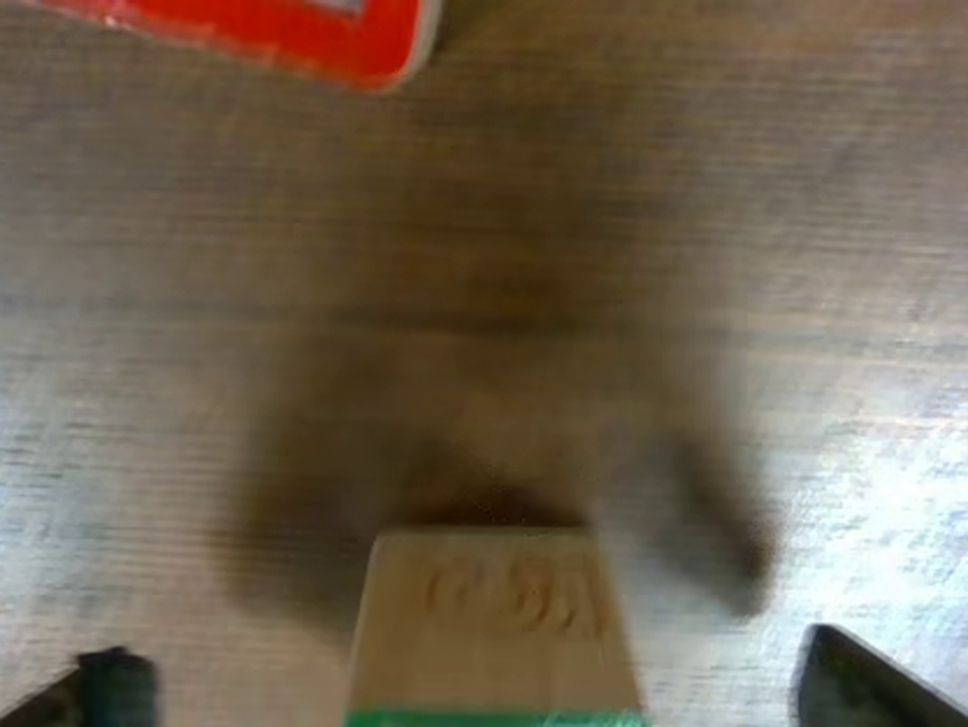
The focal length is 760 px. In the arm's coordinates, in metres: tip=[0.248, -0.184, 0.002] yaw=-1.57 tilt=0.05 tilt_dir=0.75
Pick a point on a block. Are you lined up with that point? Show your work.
Block: at (493, 697)
Where the gripper would land: (443, 686)
Gap right in the image ≈ 0.005 m
Gap up in the image ≈ 0.014 m
Image right, in the arm's axes = (cos(yaw), sin(yaw)) = (cos(-1.57), sin(-1.57)) = (0.001, -1.000)
Image up, in the arm's axes = (-sin(yaw), cos(yaw)) = (1.000, 0.001)
Move = gap right × image right + gap up × image up = 0.005 × (0.001, -1.000) + 0.014 × (1.000, 0.001) = (0.014, -0.005) m
Goal = tip + move = (0.248, -0.184) + (0.014, -0.005) = (0.262, -0.189) m
Length of the move = √(0.014² + (-0.005)²) = 0.015 m
Lined up (within 0.02 m)? 0.015 < 0.02, so yes
